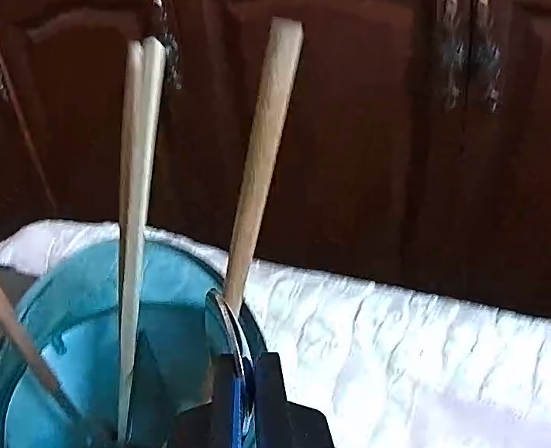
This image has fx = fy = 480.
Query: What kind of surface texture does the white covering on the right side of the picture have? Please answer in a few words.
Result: Quilted, puckered texture
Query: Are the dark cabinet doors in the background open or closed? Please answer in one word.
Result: Closed
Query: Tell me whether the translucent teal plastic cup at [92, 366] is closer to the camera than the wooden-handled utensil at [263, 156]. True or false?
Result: false
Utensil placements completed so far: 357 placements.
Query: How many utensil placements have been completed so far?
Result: A total of 357 placements have been completed so far.
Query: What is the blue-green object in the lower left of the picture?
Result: It is a round plastic container with long utensils standing in it.
